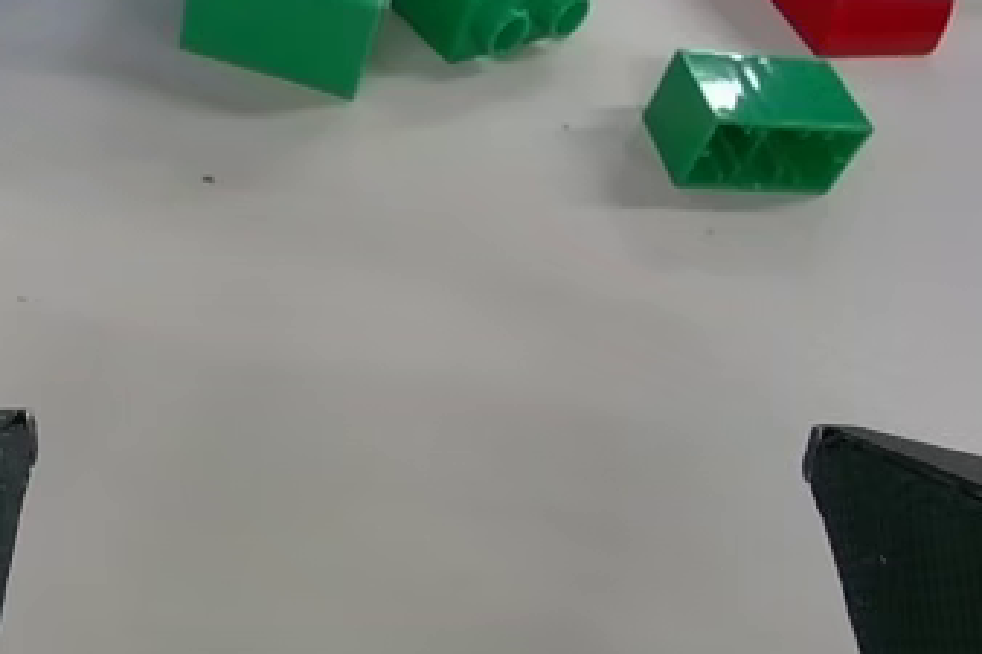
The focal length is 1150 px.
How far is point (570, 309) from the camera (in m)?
0.171
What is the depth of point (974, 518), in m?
0.076
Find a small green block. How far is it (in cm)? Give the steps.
Pixel: (733, 120)
Endpoints: (646, 117), (869, 129)
Apparent size = √((869 − 646)² + (129 − 117)²) = 223 px
Real size ≈ 3.6 cm
Distance = focal length × real size / apparent size = 1150 × 3.6 / 223 = 18.6 cm
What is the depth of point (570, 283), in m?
0.175
